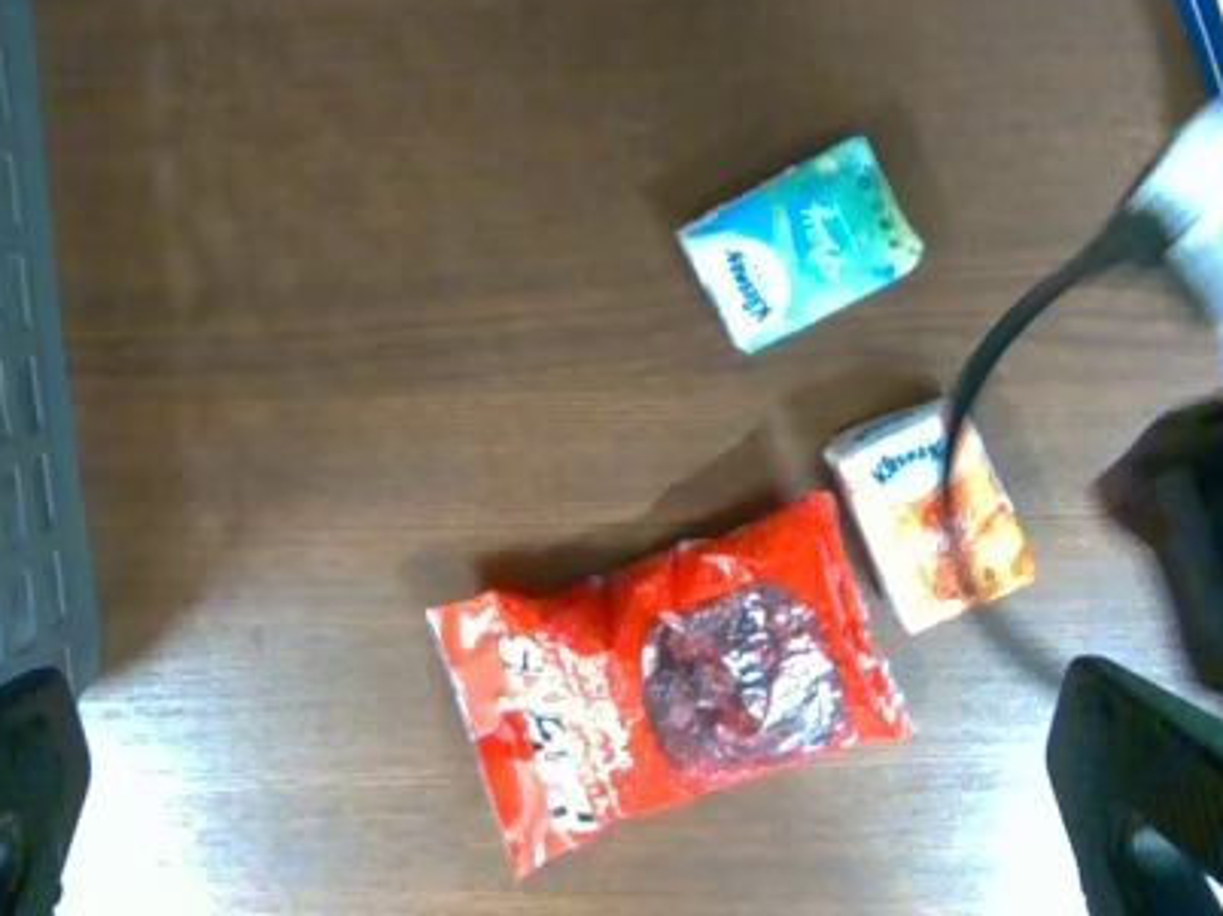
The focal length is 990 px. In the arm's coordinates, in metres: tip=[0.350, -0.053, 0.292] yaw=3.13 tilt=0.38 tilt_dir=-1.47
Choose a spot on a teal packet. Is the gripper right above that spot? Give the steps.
Teal packet: at (804, 244)
Where the gripper would land: (608, 394)
Error right in the picture ≈ 0.070 m
Error up in the picture ≈ 0.058 m
Picture right, in the arm's axes = (cos(yaw), sin(yaw)) = (cos(3.13), sin(3.13)) = (-1.000, 0.012)
Picture up, in the arm's axes = (-sin(yaw), cos(yaw)) = (-0.012, -1.000)
Move = error right × picture right + error up × picture up = 0.070 × (-1.000, 0.012) + 0.058 × (-0.012, -1.000) = (-0.071, -0.057) m
Goal = tip + move = (0.350, -0.053) + (-0.071, -0.057) = (0.279, -0.110) m
Length of the move = √((-0.071)² + (-0.057)²) = 0.091 m
Lined up (within 0.02 m)? 0.091 ≥ 0.02, so no
